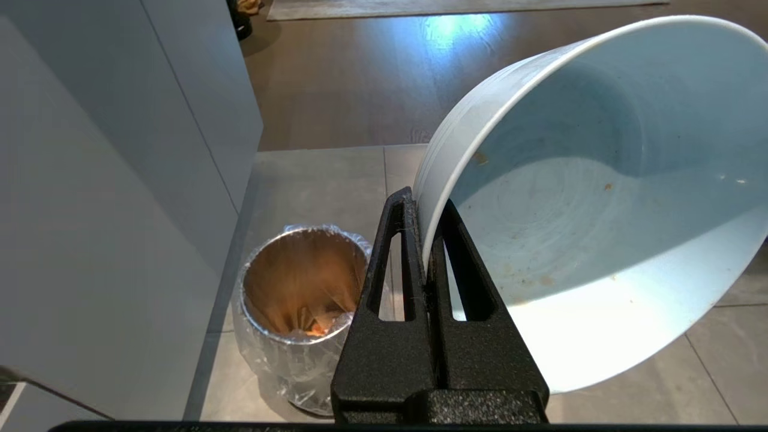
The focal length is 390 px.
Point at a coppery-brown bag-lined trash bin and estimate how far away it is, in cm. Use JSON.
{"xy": [302, 273], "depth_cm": 67.7}
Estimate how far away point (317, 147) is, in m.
1.21
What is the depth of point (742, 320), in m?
0.82
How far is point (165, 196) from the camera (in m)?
0.60
